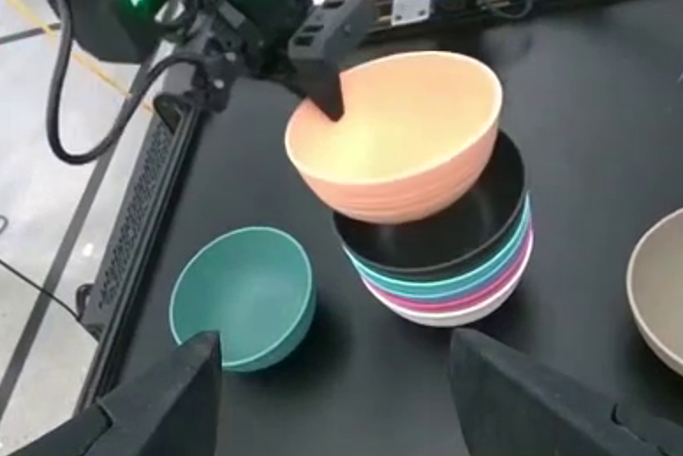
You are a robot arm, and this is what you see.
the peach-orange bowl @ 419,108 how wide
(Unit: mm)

Probably around 144 millimeters.

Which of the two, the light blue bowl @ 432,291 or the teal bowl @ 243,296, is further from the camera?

The teal bowl sits farther back.

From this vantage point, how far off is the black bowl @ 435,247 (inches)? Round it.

Roughly 16 inches.

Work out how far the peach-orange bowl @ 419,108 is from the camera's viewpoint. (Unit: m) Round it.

That's 0.43 meters.

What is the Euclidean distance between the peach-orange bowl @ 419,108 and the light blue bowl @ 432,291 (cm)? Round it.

Close to 14 centimeters.

